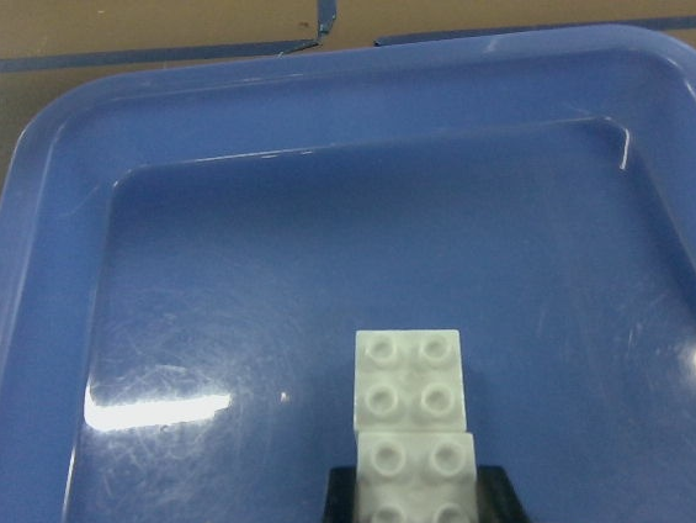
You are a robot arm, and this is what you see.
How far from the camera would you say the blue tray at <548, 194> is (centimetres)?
22.9 cm

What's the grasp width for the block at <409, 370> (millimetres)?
32 mm

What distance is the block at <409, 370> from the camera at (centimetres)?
17.1 cm

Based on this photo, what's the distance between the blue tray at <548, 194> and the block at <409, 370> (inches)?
4.1 in

